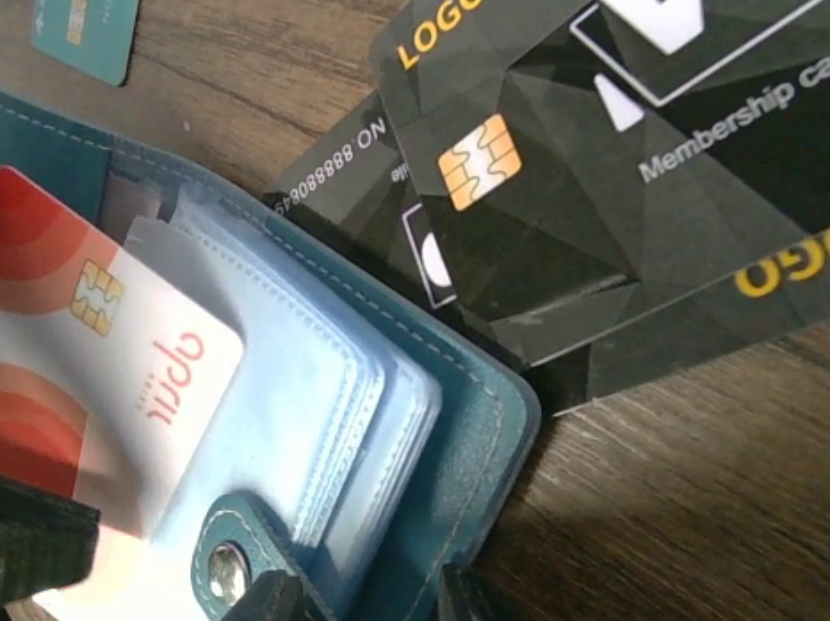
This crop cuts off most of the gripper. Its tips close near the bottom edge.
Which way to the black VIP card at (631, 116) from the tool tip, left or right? right
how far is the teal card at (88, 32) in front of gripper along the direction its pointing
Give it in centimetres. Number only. 10.8
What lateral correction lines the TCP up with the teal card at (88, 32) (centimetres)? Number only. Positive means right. -6.7
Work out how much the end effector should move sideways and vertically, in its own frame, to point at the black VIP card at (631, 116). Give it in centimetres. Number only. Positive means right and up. 2.8, 6.4
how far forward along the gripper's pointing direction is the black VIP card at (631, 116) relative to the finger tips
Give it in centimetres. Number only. 1.0
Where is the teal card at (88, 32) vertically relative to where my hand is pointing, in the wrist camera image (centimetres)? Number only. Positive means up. 7.3
